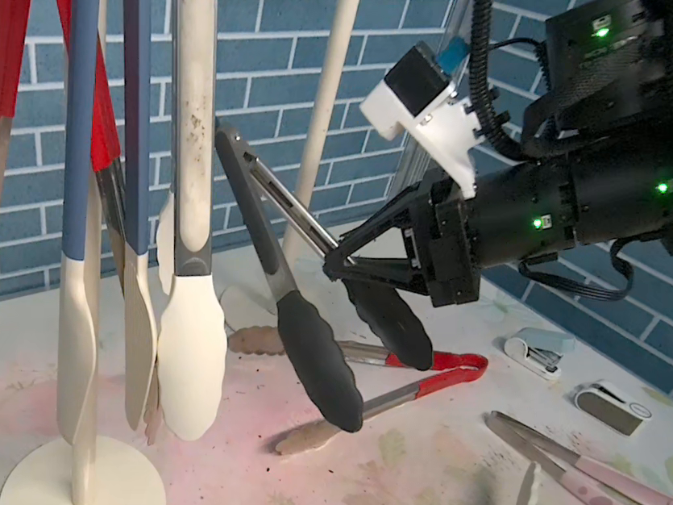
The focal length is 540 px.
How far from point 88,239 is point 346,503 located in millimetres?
346

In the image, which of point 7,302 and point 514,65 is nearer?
point 7,302

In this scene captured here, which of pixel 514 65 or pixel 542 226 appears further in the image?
pixel 514 65

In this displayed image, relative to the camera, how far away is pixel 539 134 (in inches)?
14.86

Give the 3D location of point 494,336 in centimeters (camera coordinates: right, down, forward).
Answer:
(19.4, 11.1, 78.7)

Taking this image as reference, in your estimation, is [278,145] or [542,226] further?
[278,145]

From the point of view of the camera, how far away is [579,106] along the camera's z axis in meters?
0.361

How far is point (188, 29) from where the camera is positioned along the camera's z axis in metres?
0.229

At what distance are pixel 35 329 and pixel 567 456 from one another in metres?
0.578

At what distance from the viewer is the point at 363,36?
85.6 cm

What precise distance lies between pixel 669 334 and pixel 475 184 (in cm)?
58.0

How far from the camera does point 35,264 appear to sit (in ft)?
2.049

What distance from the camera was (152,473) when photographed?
0.433 metres

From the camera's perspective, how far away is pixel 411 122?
376mm

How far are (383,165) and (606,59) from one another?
0.693 meters

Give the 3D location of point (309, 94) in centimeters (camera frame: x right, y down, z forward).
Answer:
(-4.9, -20.2, 83.5)

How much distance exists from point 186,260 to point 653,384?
79.8 centimetres

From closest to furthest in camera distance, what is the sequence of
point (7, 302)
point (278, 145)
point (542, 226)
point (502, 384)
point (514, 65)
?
point (542, 226)
point (7, 302)
point (502, 384)
point (278, 145)
point (514, 65)

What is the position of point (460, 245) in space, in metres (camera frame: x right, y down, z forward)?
(0.071, 0.000, 0.380)

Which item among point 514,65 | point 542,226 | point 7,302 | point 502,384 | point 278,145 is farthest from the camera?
point 514,65

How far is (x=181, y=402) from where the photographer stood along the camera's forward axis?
279 mm

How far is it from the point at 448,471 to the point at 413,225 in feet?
0.907

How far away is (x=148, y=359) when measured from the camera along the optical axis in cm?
26.5
